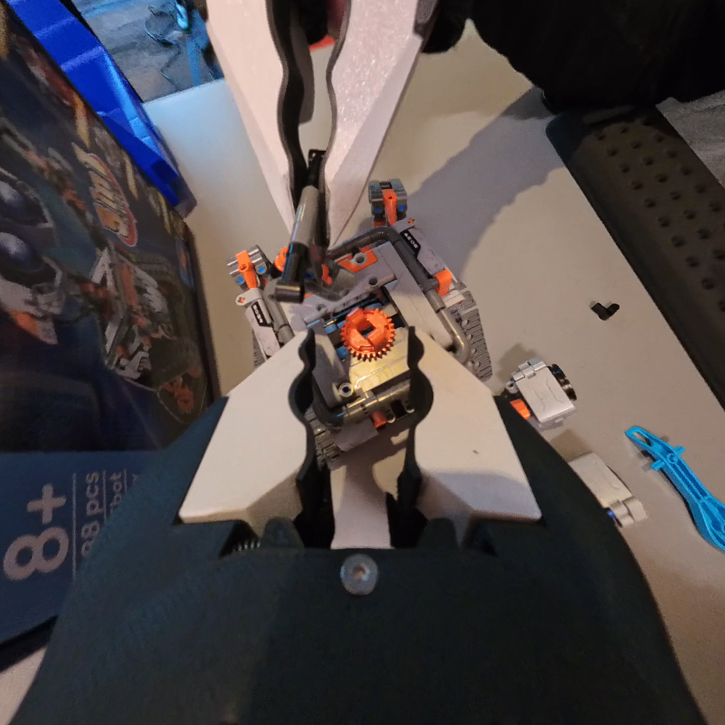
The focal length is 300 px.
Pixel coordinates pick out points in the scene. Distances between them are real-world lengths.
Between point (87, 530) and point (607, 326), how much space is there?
0.374 meters

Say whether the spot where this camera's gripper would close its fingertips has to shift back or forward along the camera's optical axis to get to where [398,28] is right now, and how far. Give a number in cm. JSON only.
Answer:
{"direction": "back", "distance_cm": 6.8}

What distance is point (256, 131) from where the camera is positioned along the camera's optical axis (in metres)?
0.100

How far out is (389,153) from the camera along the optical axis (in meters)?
0.339

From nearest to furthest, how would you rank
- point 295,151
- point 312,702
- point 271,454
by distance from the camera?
point 312,702, point 271,454, point 295,151

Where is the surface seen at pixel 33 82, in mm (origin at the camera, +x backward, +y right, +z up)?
(-172, -186, 158)

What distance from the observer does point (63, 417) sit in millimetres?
131

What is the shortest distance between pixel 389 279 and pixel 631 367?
23.4 centimetres

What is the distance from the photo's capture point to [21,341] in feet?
0.406

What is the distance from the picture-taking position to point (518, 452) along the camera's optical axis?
0.074m

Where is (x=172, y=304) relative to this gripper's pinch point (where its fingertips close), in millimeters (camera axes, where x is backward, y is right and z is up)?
(-98, -156, 32)

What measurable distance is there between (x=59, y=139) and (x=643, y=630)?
309 mm

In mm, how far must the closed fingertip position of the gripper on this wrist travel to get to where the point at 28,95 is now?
224

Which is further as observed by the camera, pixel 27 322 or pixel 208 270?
pixel 208 270

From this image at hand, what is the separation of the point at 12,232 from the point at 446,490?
0.664 ft

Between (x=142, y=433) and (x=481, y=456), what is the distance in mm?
187

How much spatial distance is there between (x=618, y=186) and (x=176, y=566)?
0.408m

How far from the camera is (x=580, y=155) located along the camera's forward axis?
0.992 ft

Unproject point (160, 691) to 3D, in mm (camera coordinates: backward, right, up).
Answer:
(-38, -25, -41)

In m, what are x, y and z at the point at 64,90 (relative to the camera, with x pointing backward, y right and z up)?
(-0.196, -0.192, 0.176)

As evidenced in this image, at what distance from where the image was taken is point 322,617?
0.146 ft

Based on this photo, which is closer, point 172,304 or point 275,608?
point 275,608

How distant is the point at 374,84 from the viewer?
90 mm

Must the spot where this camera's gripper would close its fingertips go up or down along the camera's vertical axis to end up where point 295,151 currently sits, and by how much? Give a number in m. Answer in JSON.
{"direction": "up", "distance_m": 0.057}

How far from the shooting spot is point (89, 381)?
150 mm

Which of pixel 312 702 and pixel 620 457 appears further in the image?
pixel 620 457

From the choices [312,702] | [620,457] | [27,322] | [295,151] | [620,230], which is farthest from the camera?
[620,230]
